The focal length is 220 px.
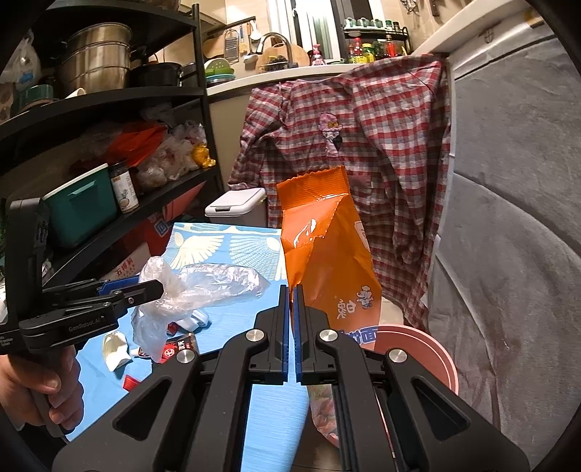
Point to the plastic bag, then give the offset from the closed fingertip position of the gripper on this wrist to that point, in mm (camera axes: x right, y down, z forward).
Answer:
(203, 287), offset (-83, 10, 68)

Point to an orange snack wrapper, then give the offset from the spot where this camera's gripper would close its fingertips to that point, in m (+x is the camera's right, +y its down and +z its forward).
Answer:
(323,254), offset (0.019, -0.026, 0.007)

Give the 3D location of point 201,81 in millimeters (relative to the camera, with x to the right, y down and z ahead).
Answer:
(-388, -684, 742)

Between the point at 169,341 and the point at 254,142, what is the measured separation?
0.75 metres

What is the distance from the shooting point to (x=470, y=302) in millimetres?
272

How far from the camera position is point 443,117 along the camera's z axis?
0.36 meters

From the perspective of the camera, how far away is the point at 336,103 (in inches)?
24.06

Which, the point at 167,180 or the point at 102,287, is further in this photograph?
the point at 167,180

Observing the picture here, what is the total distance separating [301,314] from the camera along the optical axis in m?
0.10

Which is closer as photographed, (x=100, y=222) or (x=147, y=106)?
(x=100, y=222)

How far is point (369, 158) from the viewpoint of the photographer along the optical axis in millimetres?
614

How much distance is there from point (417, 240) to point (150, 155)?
3.005 feet

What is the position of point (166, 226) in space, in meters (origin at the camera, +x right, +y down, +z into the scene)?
(-0.467, -0.043, 0.748)

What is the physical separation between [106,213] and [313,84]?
30.49 inches

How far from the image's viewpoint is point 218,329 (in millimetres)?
348

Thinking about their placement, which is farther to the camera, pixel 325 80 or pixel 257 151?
pixel 257 151

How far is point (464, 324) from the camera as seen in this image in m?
0.28

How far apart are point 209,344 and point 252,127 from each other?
770mm

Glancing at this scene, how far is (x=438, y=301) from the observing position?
393 millimetres

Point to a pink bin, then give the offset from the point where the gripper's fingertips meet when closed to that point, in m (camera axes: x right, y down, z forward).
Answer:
[436, 349], offset (0.259, 0.162, 0.170)
